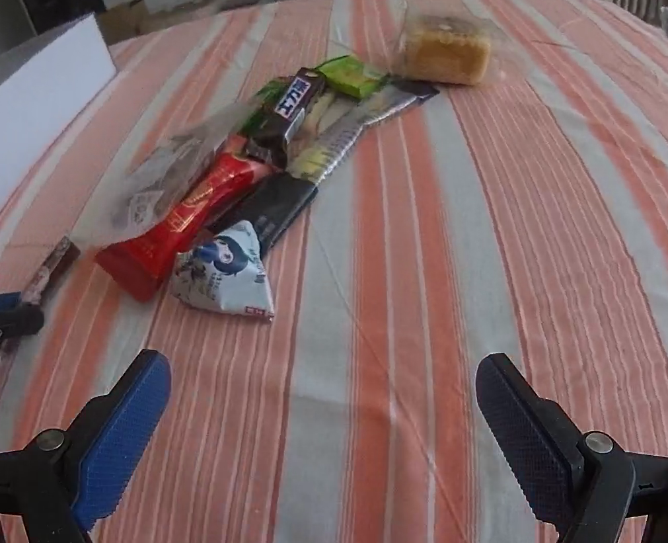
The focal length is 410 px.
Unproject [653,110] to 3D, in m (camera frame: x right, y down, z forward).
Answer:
(0.302, -0.142, 0.272)

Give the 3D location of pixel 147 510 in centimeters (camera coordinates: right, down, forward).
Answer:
(-8.2, 11.0, 14.7)

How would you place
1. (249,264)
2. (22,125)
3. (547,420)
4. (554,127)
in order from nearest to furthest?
(547,420) < (249,264) < (554,127) < (22,125)

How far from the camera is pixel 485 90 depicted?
307 mm

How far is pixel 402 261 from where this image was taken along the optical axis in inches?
8.40

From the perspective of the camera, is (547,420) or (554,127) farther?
(554,127)

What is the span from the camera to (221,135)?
243 mm

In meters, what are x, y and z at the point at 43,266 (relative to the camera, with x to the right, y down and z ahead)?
(-0.201, 0.000, 0.232)

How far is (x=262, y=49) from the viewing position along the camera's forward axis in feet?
1.36

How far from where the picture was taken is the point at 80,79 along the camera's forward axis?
395 mm

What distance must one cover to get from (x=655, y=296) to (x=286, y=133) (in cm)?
24.7

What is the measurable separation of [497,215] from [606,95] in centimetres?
21.3

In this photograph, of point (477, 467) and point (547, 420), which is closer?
point (547, 420)

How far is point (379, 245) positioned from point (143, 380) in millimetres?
153

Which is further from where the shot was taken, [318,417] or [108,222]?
[108,222]

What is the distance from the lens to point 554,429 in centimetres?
7.6

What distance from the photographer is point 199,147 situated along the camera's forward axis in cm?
23.6

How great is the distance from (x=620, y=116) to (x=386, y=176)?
0.740 ft

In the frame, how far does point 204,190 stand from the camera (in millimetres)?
226

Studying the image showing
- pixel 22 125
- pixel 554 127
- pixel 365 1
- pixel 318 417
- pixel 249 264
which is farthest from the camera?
pixel 365 1

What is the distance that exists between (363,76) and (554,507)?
32.7 centimetres

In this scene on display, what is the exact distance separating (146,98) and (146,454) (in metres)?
0.38

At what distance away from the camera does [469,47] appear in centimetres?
28.1
